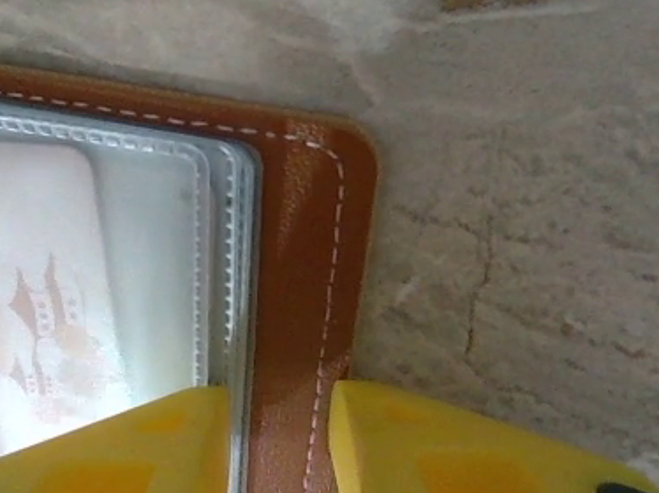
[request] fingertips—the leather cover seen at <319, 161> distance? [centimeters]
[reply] 3.8 centimeters
